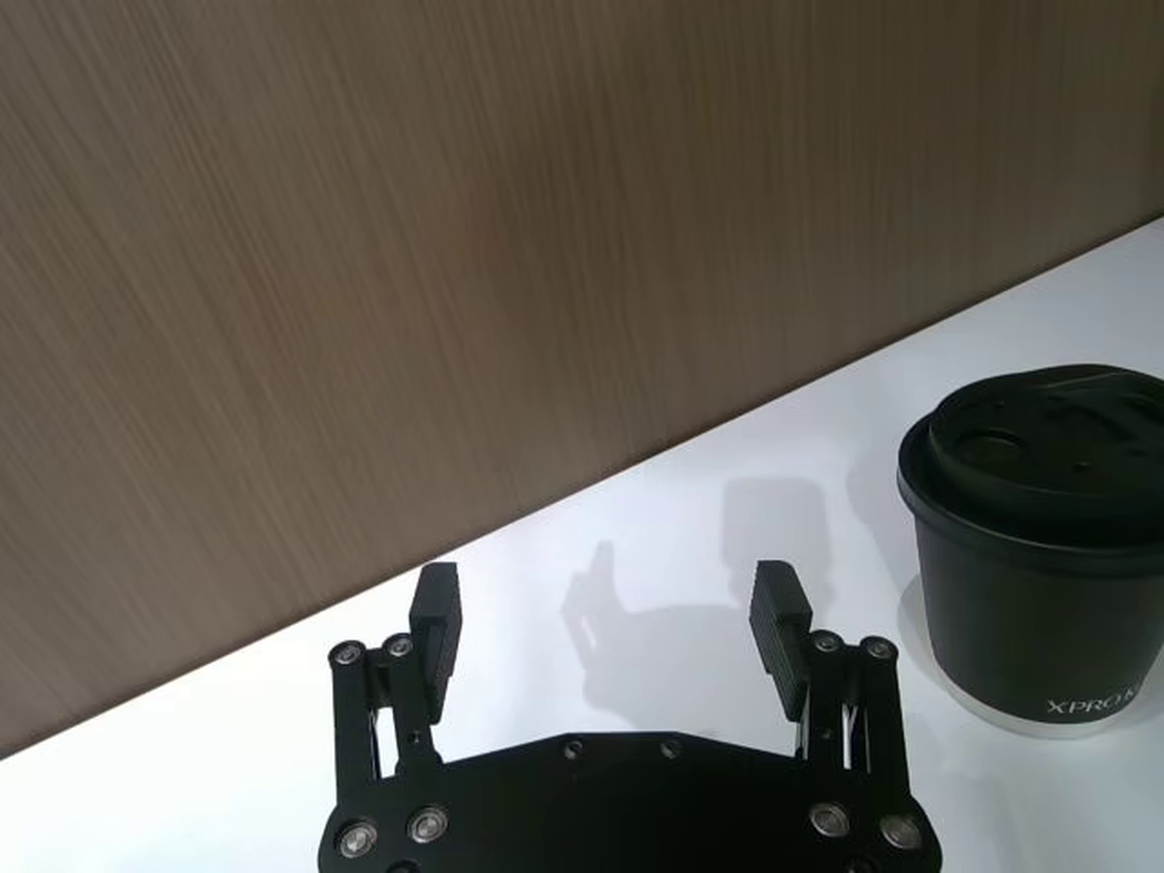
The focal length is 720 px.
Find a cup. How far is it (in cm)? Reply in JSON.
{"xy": [1055, 548], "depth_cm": 18.4}
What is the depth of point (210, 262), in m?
0.30
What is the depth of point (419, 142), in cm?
31.8
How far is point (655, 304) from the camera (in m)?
0.41
